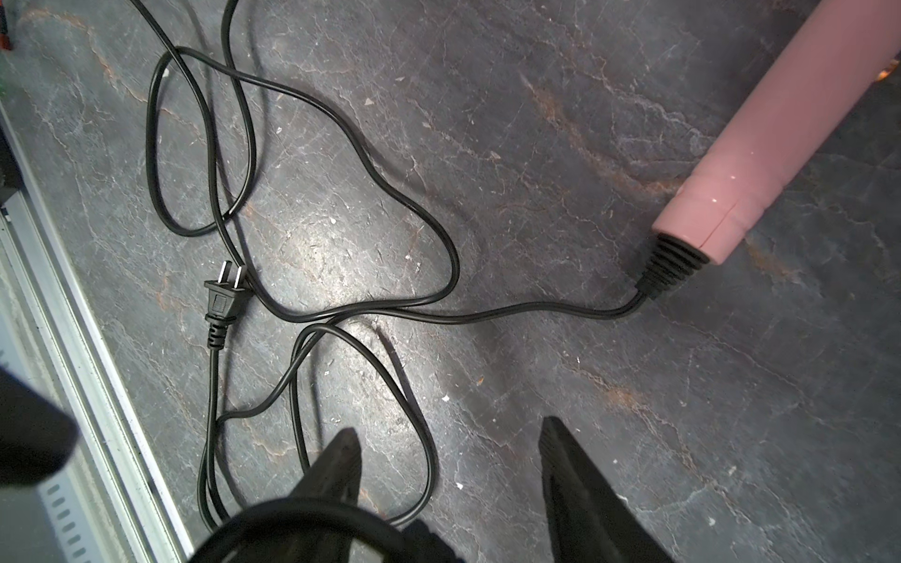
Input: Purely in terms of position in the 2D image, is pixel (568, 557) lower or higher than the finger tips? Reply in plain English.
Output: Pixel (568, 557) is lower in the 2D image.
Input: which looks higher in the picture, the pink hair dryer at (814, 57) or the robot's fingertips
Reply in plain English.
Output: In the picture, the pink hair dryer at (814, 57) appears higher than the robot's fingertips.
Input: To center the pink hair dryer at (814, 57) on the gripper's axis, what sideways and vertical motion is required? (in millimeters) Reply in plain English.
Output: To line the gripper up with the pink hair dryer at (814, 57) in its own frame, it should move 154 mm to the right and 104 mm up.
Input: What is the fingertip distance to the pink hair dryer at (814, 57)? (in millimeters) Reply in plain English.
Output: The pink hair dryer at (814, 57) lies roughly 208 mm from the fingertips.
